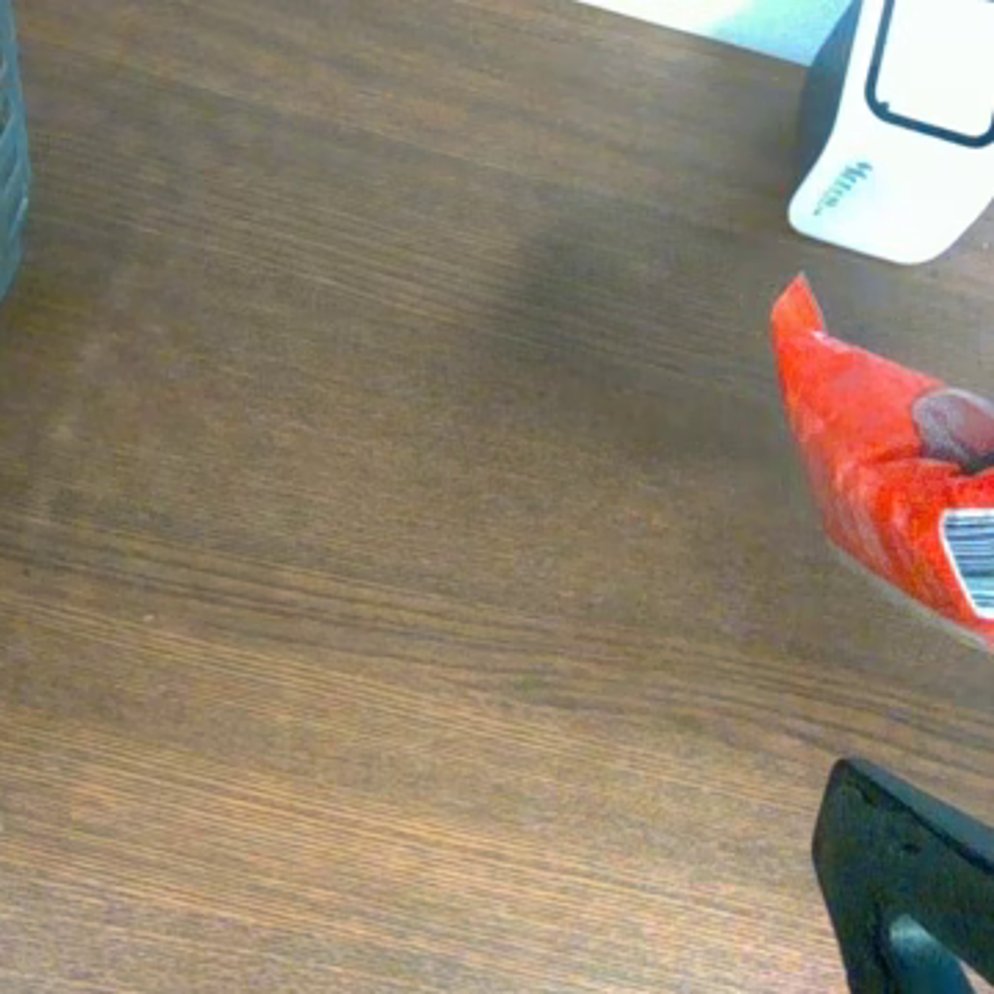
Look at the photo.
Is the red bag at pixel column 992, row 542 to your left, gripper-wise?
No.
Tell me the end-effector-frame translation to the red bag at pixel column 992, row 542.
17.4 centimetres to the right / 5.0 centimetres down / 15.2 centimetres forward.
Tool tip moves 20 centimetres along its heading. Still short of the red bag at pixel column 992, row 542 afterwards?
No.
